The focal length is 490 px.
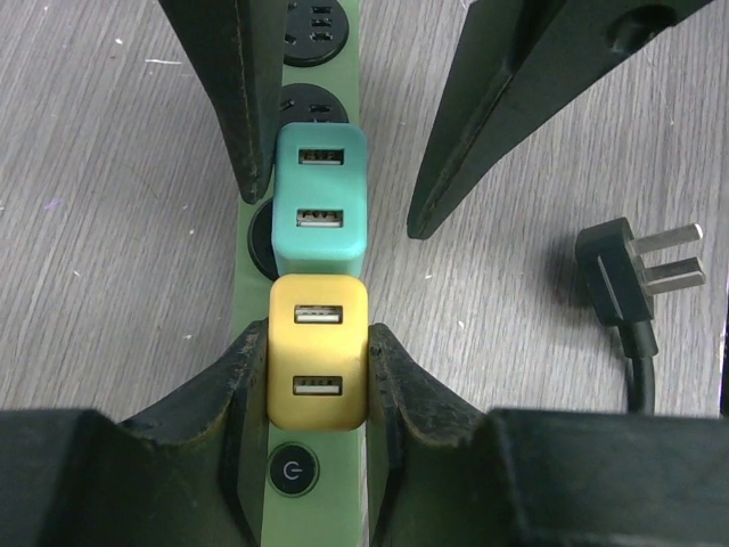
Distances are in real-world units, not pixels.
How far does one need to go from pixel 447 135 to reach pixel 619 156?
0.490 ft

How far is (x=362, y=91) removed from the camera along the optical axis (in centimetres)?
22.6

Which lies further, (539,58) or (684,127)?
(684,127)

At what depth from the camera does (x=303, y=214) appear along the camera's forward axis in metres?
0.13

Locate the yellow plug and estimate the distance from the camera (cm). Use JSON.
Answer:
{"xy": [317, 353], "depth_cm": 12.2}

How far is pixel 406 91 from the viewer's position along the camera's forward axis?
0.23 meters

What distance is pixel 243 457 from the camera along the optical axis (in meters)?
0.08

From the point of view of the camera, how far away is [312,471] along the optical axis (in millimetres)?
155

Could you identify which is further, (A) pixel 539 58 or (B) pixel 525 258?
(B) pixel 525 258

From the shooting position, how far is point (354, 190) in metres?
0.13

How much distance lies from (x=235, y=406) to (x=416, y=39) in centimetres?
20.8

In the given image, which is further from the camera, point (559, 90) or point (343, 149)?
point (343, 149)

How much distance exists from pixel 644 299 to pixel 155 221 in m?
0.19

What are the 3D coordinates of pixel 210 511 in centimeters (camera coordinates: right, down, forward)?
(-1.9, 3.0, 6.0)

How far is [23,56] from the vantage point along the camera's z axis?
21.7 cm

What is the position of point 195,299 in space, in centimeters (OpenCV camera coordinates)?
(-7.0, 1.1, 19.9)

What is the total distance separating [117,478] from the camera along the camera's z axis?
0.132ft

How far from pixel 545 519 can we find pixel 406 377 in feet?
0.23
